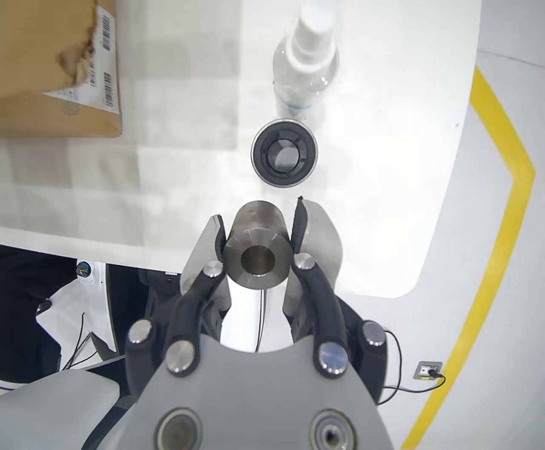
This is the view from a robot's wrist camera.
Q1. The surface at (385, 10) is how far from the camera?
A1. 176 mm

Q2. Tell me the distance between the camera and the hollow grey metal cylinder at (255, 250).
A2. 101 mm

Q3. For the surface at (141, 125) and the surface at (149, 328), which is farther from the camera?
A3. the surface at (141, 125)

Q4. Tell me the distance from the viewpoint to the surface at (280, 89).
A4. 135 mm

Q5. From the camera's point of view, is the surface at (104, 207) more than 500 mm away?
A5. no

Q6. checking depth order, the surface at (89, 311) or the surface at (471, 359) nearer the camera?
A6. the surface at (89, 311)

